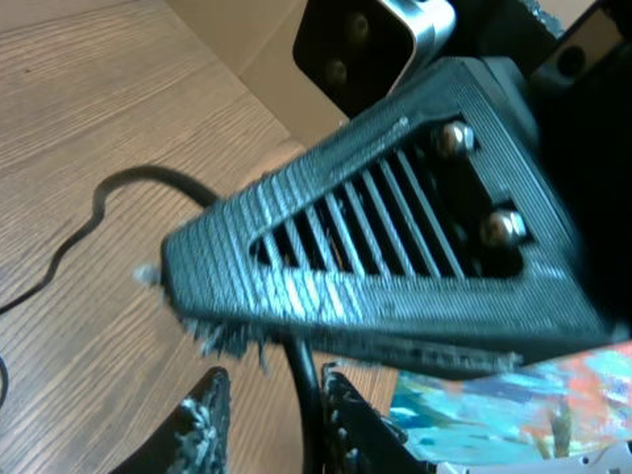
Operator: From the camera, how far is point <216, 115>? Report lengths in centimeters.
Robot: About 77 centimeters.
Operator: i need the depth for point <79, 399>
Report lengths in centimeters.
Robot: Roughly 41 centimeters from the viewpoint.
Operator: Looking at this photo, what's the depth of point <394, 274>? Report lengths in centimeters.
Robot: Maybe 8 centimeters.
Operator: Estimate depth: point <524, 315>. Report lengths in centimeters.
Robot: 8 centimeters.
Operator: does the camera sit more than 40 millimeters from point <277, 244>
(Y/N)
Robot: Y
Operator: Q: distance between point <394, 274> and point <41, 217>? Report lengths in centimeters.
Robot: It comes to 51 centimeters.
